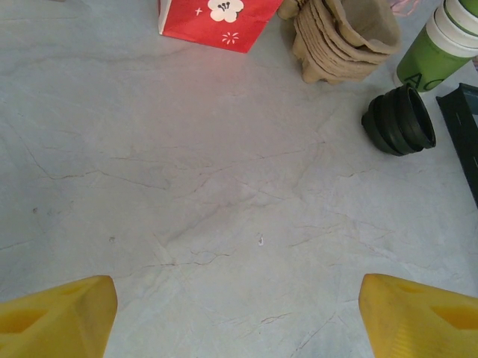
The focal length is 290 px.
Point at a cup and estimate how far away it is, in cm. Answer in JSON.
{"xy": [434, 56], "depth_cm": 41.6}
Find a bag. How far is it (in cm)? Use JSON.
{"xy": [225, 24], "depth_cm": 32.1}
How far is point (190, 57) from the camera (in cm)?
33.1
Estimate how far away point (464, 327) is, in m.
0.07
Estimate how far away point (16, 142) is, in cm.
23.3
